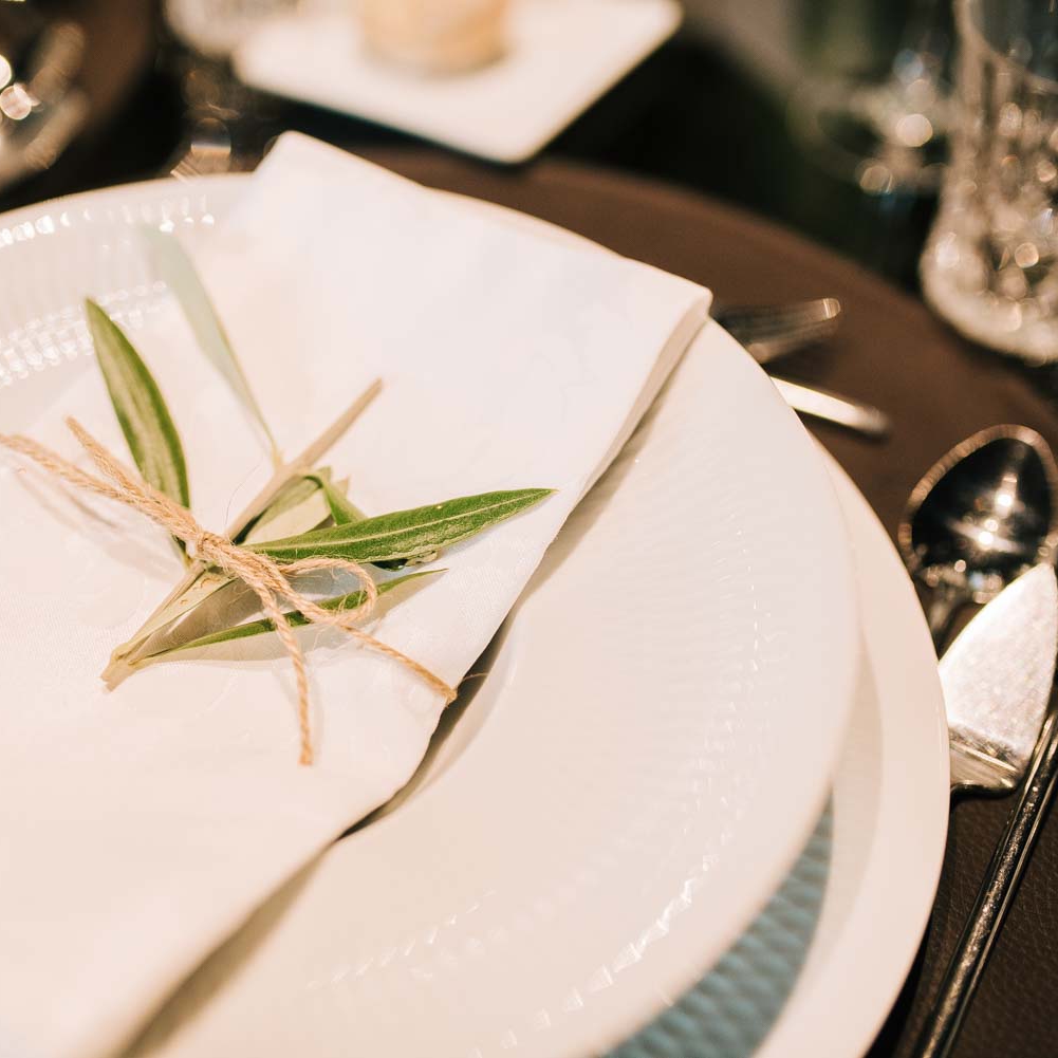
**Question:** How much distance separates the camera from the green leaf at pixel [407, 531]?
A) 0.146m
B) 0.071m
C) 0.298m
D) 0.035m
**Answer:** C)

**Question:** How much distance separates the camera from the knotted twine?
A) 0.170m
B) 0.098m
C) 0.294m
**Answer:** C)

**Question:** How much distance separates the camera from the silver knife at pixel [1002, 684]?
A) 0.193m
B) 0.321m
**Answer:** B)

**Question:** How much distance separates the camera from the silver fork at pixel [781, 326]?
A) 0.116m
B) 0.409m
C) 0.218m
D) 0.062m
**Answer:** B)

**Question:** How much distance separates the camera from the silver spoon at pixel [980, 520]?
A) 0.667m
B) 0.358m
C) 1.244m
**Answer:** B)

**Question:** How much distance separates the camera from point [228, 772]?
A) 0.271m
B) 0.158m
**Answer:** A)

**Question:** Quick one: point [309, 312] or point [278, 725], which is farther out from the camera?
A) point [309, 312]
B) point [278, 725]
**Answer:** A)

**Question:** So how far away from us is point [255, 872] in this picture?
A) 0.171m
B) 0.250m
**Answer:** B)

